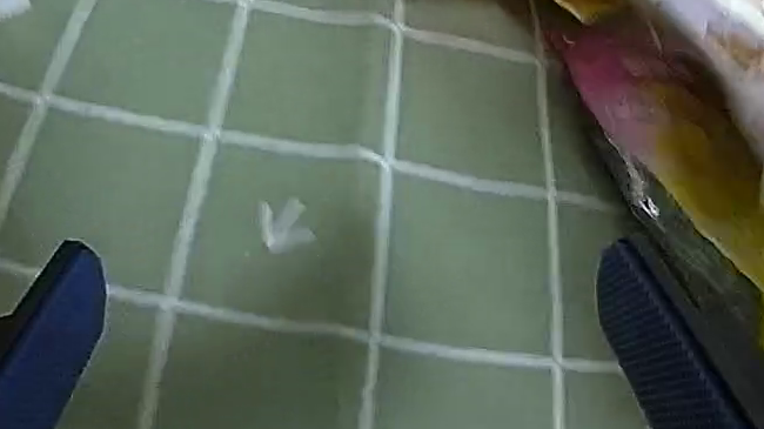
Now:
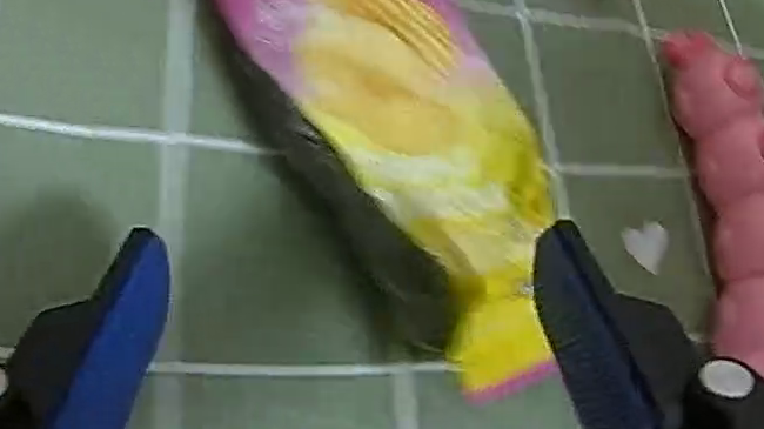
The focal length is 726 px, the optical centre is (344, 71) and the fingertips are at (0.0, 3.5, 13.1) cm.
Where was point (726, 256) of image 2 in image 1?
out of view
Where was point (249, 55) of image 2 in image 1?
[604, 136]
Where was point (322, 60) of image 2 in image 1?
[654, 143]
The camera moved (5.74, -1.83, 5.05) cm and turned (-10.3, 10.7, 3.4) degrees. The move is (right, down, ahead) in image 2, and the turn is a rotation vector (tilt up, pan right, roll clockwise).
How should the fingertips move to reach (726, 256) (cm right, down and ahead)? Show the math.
Same point in image 1: out of view, so can't triangulate
Estimated depth ≈ 17.7 cm
Right of the camera ≈ 10.7 cm
Down from the camera ≈ 5.2 cm
From the fingertips = (right, down, depth) − fingertips = (10.7, 5.2, 17.7) − (0.0, 3.5, 13.1) = (10.7, 1.7, 4.6) cm
Is that point where the fingertips would close? no
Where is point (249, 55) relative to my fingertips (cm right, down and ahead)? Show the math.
Same point in image 1: (604, 136)
Lens distortion: small
Corrected for the turn = (604, 136) rotated by (10.3, -10.7, -3.4) degrees = (459, -6)
Shift in x = 459 − 249 = 210 px
Pixels from centre = 459 − 344 = 115 px
Depth = (focal length × move right − pixels from centre × move ahead) / shift = (726 × 5.74 − 115 × 5.05) / 210 = (4167.24 − 580.75) / 210 = 3586.49 / 210 = 17.1 cm
Right of the camera = (x − centre x) × depth / focal length = (249 − 344) × 17.1 / 726 = -2.2 cm
Down from the camera = (y − centre y) × depth / focal length = (55 − 71) × 17.1 / 726 = -0.4 cm
From the fingertips = (right, down, depth) − fingertips = (-2.2, -0.4, 17.1) − (0.0, 3.5, 13.1) = (-2.2, -3.9, 4.0) cm
Is that point where the fingertips would close? no
